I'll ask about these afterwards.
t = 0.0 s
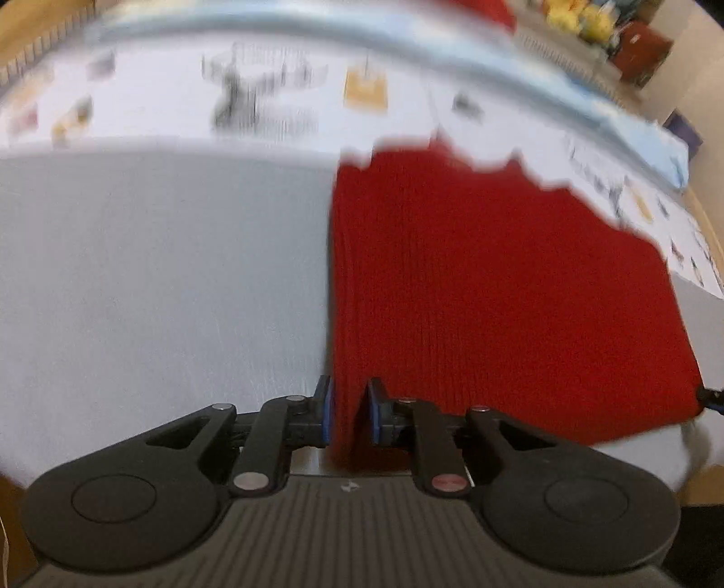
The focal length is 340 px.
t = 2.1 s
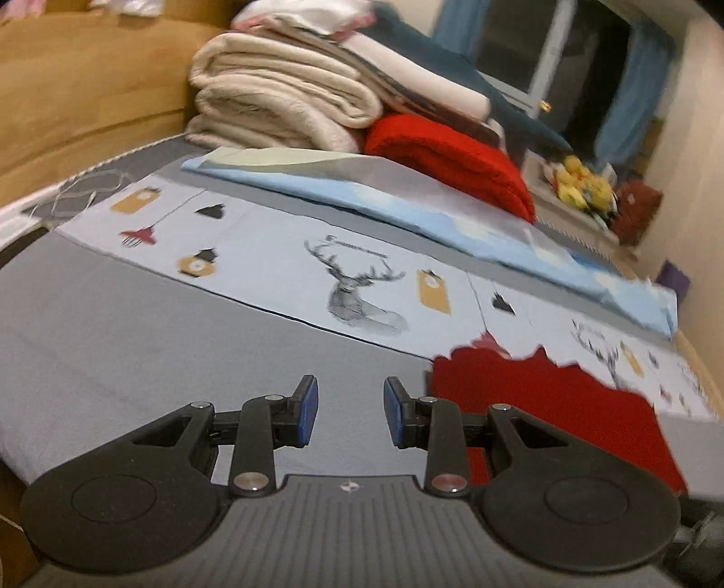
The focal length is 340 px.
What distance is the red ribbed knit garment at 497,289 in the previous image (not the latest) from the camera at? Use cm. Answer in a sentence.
The depth of the red ribbed knit garment at 497,289 in the previous image (not the latest) is 24.9 cm.
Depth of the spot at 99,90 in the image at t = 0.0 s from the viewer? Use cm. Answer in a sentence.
Measured from the camera, the spot at 99,90 in the image at t = 0.0 s is 31.4 cm away.
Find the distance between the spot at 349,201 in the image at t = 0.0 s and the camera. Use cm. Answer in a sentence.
The camera sees the spot at 349,201 in the image at t = 0.0 s at a depth of 26.8 cm.
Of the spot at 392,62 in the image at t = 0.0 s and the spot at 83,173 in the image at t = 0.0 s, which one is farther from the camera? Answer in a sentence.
For the spot at 83,173 in the image at t = 0.0 s versus the spot at 392,62 in the image at t = 0.0 s, the deeper object is the spot at 392,62 in the image at t = 0.0 s.
